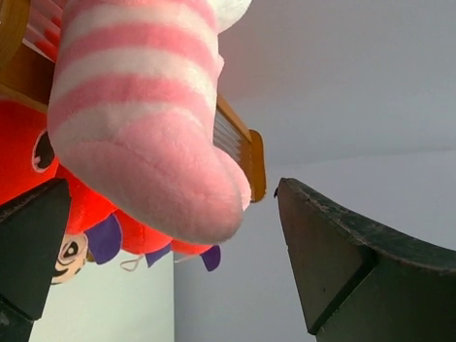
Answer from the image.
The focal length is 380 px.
[request] Which vertical edge of the picture, right or left, is furthest from the purple fin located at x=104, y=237?
[reply] right
[request] On which side of the purple fin, left or right as the camera sees it, should a brace go so it doesn't tip when the gripper pulls it sideways?
[reply] right
